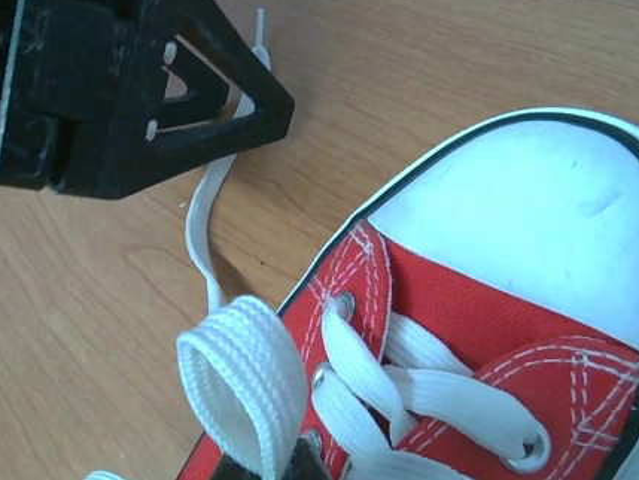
<question>Let me know the depth of pixel <121, 100>. Spell it out.</question>
<answer>one hundred forty-six millimetres</answer>
<question>Give the 3D distance separating pixel <93, 343> and pixel <225, 216>. Spell it out.</question>
<answer>seventy-one millimetres</answer>
<question>Tell me the distance from the camera to pixel <93, 343>. Spell it out.</question>
<answer>two hundred fifteen millimetres</answer>
<question>Quick one: depth of pixel <152, 72>? Spell it out.</question>
<answer>one hundred fifty-three millimetres</answer>
<question>How far does the camera sit from pixel <145, 252>? Spell it out.</question>
<answer>two hundred twenty-five millimetres</answer>
<question>Say the depth of pixel <200, 282>. Spell it out.</question>
<answer>two hundred eight millimetres</answer>
<question>What's the length of the vector from pixel <145, 252> to pixel <121, 100>? Spell it out.</question>
<answer>ninety millimetres</answer>
